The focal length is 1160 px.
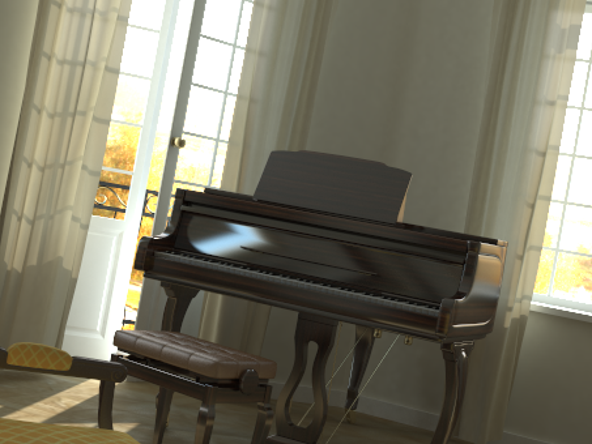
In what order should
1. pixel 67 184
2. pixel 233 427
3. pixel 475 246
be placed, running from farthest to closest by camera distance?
pixel 67 184, pixel 233 427, pixel 475 246

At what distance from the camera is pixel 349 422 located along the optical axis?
21.9 feet

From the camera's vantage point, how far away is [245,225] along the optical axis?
17.6 ft

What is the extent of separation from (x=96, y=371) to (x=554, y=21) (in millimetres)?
4509

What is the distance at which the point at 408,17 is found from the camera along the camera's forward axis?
23.5ft

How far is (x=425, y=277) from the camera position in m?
4.99

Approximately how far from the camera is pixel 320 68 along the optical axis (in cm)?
676

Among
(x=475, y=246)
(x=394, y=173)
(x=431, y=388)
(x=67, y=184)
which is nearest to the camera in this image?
(x=475, y=246)

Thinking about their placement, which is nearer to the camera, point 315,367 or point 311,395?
point 315,367

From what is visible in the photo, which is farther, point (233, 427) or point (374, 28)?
point (374, 28)

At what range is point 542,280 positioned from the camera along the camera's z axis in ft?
23.2

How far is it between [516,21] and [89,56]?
2471 millimetres

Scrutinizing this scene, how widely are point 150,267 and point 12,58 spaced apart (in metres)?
1.78

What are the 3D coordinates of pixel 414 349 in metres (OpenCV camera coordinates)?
(0.72, 0.77, 7.03)

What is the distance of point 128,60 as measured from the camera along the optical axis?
6.90m

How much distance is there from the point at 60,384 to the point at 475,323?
2405 millimetres

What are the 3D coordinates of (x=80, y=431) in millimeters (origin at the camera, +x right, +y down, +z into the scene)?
(-483, 470, 2603)

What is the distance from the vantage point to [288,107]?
6776mm

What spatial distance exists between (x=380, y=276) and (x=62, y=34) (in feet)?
7.80

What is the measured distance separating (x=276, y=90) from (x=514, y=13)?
1455 millimetres

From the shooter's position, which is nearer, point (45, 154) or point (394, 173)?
point (394, 173)

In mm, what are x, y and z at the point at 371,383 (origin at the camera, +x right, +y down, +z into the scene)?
(462, 984, 7124)

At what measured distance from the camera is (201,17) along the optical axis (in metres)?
6.72
